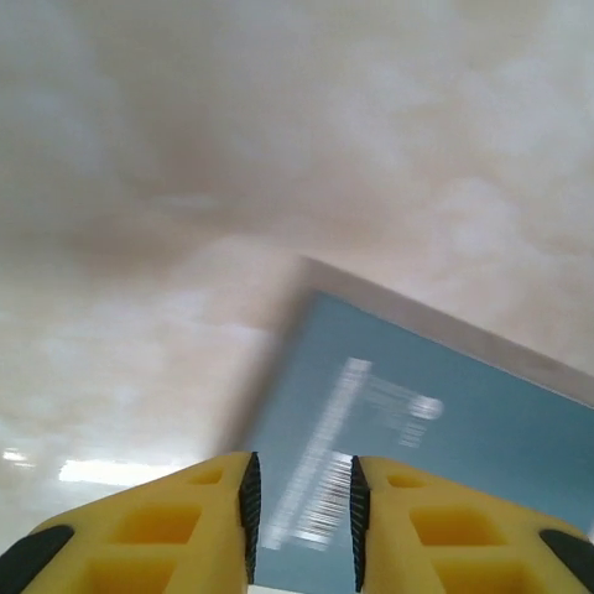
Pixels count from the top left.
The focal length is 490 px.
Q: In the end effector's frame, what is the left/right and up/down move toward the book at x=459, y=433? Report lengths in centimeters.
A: Shift 4.9cm right and 3.5cm down.
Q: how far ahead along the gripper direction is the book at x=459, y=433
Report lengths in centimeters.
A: The book at x=459, y=433 is 5.3cm ahead.
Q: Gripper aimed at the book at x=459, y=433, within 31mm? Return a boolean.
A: false
